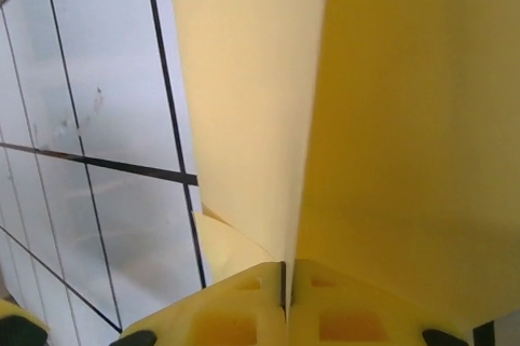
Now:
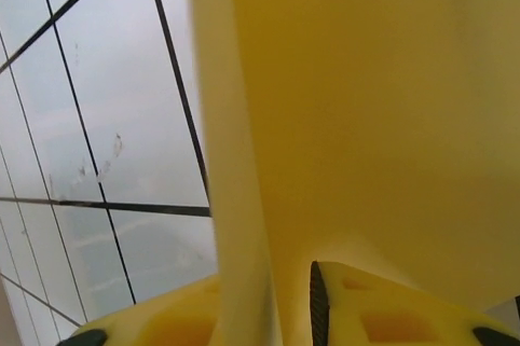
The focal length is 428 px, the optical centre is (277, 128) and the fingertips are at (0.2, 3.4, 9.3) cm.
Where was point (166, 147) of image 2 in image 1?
[143, 107]
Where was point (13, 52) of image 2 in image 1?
out of view
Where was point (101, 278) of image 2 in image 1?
[77, 232]
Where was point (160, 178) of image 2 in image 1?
[135, 138]
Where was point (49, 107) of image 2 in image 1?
[36, 55]
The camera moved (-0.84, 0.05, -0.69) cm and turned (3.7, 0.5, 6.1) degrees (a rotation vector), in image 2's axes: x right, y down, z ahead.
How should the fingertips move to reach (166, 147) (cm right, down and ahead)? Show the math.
Same point in image 1: (143, 107)
Lens distortion: small
Without the rotation = (143, 107) rotated by (-3.7, -0.5, -6.1) degrees = (139, 149)
Disparity in x = 139 − 166 = -27 px
Pixels from centre = 139 − 277 = -138 px
Depth = (focal length × move right − pixels from centre × move ahead) / disparity = (428 × (-0.84) − (-138) × (-0.69)) / (-27) = (-359.52 − 95.22) / (-27) = -454.74 / (-27) = 16.8 cm
Right of the camera = (x − centre x) × depth / focal length = (166 − 277) × 16.8 / 428 = -4.4 cm
Down from the camera = (y − centre y) × depth / focal length = (147 − 128) × 16.8 / 428 = 0.7 cm
Offset = (right, down, depth) − fingertips = (-4.4, 0.7, 16.8) − (0.2, 3.4, 9.3) = (-4.6, -2.7, 7.5) cm
Between the fingers? no
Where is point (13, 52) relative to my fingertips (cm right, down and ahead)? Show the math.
Same point in image 1: out of view, so can't triangulate
Depth by eye ≈ 27.7 cm
Right of the camera ≈ -17.3 cm
Down from the camera ≈ -5.0 cm
Offset = (right, down, depth) − fingertips = (-17.3, -5.0, 27.7) − (0.2, 3.4, 9.3) = (-17.5, -8.4, 18.4) cm
Between the fingers? no
